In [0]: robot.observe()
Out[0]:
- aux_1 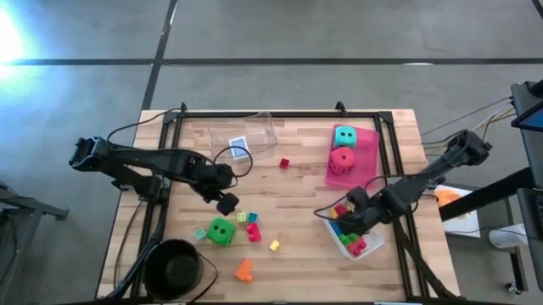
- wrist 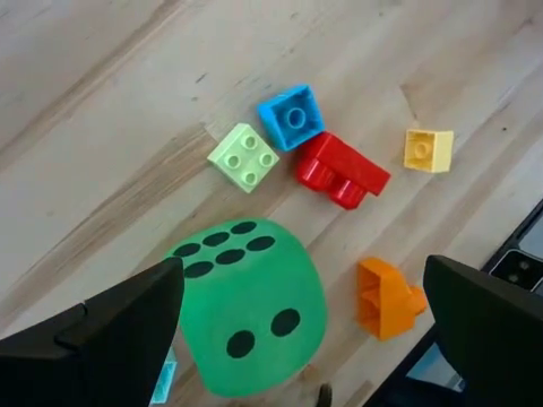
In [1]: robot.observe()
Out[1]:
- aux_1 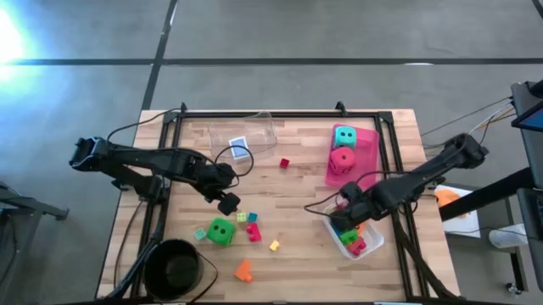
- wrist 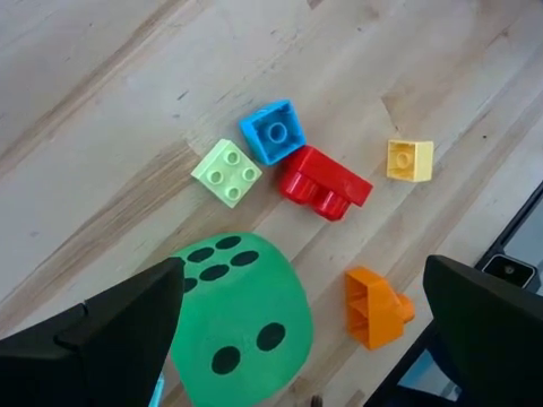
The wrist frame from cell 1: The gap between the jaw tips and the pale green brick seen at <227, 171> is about 13.6 centimetres.
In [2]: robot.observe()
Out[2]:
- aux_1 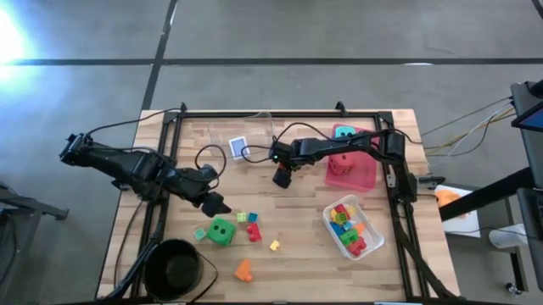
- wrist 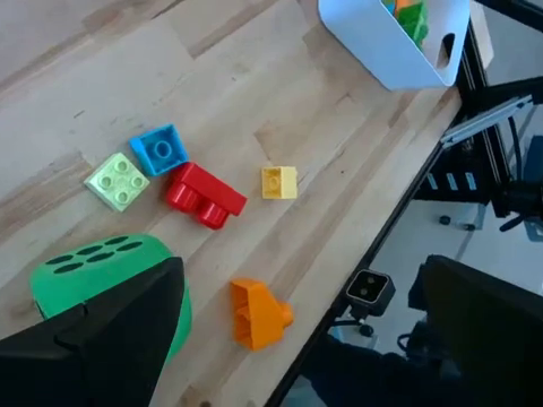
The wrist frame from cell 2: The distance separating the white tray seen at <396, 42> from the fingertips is 38.2 centimetres.
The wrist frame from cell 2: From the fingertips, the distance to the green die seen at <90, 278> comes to 15.6 centimetres.
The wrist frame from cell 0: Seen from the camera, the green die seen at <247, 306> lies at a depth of 19.0 centimetres.
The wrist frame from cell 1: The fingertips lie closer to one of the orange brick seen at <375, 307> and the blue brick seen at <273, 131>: the blue brick.
